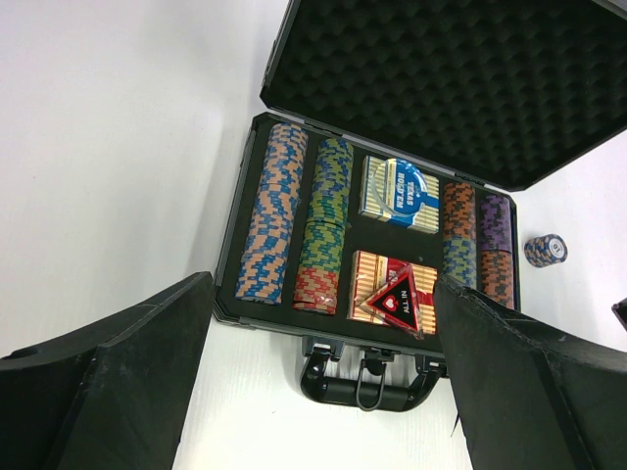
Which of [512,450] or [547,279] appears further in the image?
[547,279]

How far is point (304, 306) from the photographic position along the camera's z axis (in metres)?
0.328

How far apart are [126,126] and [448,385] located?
43.8 cm

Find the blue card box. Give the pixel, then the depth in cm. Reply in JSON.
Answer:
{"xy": [374, 200], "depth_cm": 38.8}

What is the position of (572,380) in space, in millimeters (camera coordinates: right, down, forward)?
(44, 25, 65)

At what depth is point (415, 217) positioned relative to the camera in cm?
40.0

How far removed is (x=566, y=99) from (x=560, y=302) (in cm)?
29.2

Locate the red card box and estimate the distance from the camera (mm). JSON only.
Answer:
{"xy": [367, 284], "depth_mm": 358}

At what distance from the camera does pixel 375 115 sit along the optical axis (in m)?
0.398

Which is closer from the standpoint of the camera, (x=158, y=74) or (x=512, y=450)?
(x=512, y=450)

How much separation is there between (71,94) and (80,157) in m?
0.069

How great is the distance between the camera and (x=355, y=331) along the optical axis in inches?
13.75

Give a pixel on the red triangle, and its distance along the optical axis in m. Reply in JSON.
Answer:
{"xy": [397, 299], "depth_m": 0.356}

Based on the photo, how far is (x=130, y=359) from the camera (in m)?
0.088

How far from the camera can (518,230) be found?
0.532 m

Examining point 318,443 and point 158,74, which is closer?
point 318,443

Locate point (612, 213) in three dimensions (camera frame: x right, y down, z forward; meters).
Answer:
(0.480, -0.036, 0.617)

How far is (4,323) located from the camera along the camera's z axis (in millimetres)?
302

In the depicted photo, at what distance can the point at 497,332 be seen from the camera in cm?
9.3

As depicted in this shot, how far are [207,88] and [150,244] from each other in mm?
189
